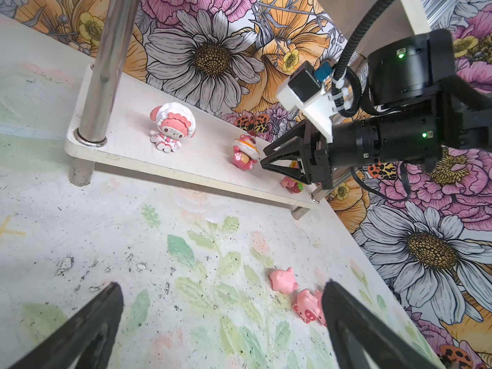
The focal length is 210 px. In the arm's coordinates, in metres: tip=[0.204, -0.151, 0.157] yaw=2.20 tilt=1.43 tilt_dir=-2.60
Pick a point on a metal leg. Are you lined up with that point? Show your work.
Metal leg: at (103, 73)
Going straight down, the gripper lands: below the picture
Gap right in the picture ≈ -0.118 m
Gap up in the picture ≈ 0.149 m
Picture right, in the arm's axes = (cos(yaw), sin(yaw)) = (cos(2.20), sin(2.20)) = (-0.589, 0.808)
Picture up, in the arm's axes = (-sin(yaw), cos(yaw)) = (-0.808, -0.589)
Move = gap right × picture right + gap up × picture up = -0.118 × (-0.589, 0.808) + 0.149 × (-0.808, -0.589) = (-0.051, -0.183) m
Goal = tip + move = (0.204, -0.151) + (-0.051, -0.183) = (0.153, -0.334) m
Distance to move = √((-0.051)² + (-0.183)²) = 0.190 m
Lined up (within 0.02 m)? 0.190 ≥ 0.02, so no
